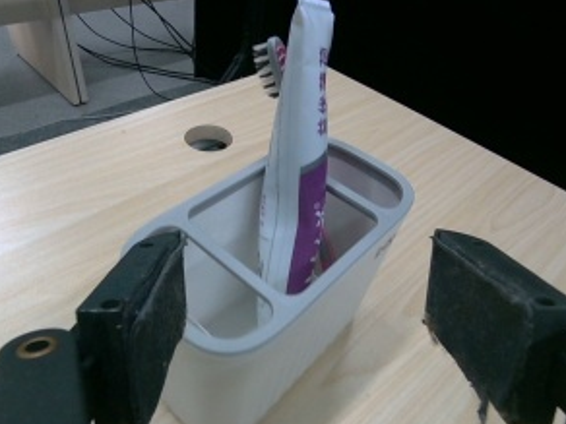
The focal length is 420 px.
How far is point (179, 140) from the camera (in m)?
0.427
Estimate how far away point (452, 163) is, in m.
0.455
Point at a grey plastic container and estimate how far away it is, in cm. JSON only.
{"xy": [243, 359], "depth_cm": 15.1}
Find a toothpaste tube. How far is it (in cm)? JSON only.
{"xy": [293, 192], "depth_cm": 20.9}
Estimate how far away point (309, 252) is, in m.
0.224
